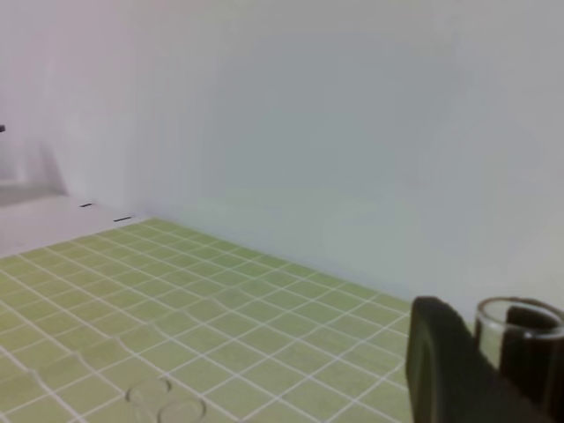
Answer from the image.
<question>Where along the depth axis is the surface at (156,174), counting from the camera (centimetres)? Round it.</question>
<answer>90 centimetres</answer>
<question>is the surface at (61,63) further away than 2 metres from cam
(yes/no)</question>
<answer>no</answer>
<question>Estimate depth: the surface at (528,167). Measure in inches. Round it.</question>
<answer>19 inches</answer>
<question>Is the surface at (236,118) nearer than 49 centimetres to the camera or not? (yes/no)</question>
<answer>no</answer>
